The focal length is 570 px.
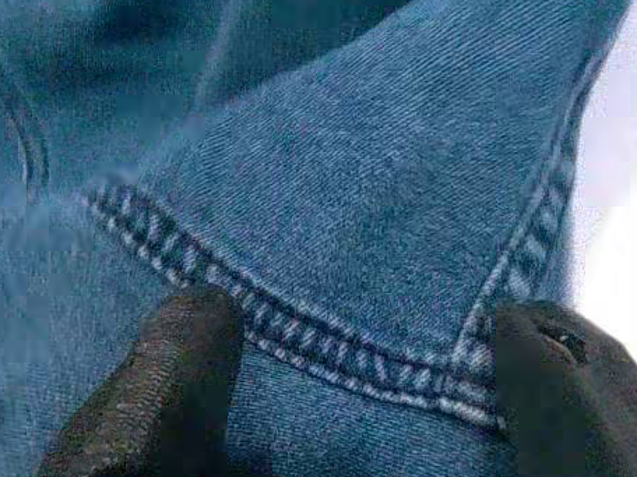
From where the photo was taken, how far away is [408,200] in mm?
112

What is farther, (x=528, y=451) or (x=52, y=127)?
(x=52, y=127)

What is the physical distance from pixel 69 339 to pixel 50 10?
0.275ft

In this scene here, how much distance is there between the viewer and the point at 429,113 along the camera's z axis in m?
0.11

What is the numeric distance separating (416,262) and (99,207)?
6.5cm

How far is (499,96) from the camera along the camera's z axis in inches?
4.51

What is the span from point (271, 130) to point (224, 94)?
2.6 centimetres

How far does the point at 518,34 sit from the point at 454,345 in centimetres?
6.3

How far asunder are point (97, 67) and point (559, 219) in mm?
117

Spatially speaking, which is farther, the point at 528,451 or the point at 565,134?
the point at 565,134

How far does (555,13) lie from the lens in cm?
11.7

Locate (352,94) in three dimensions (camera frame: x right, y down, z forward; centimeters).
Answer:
(0.7, -2.8, 11.4)

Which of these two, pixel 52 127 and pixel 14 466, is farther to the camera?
pixel 52 127

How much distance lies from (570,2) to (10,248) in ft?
0.43

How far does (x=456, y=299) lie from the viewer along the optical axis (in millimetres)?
109

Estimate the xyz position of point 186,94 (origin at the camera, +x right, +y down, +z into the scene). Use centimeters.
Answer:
(-3.2, -3.5, 14.0)

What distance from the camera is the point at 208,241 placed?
0.11 meters

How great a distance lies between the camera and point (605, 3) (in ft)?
0.41

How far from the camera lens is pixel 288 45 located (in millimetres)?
131

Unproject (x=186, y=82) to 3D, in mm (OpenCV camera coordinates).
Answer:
(-32, -38, 141)

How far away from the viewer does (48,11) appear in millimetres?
142
